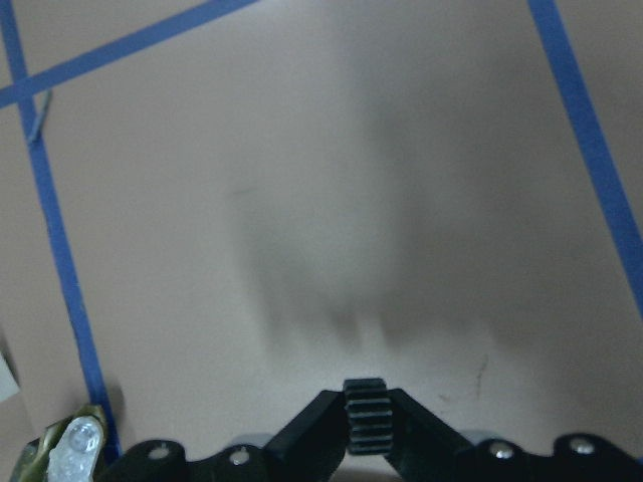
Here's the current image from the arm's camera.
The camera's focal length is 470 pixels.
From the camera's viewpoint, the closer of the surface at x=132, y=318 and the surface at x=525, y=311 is the surface at x=525, y=311.
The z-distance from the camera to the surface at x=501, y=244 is eight inches.
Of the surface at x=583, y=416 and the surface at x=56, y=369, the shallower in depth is the surface at x=583, y=416.
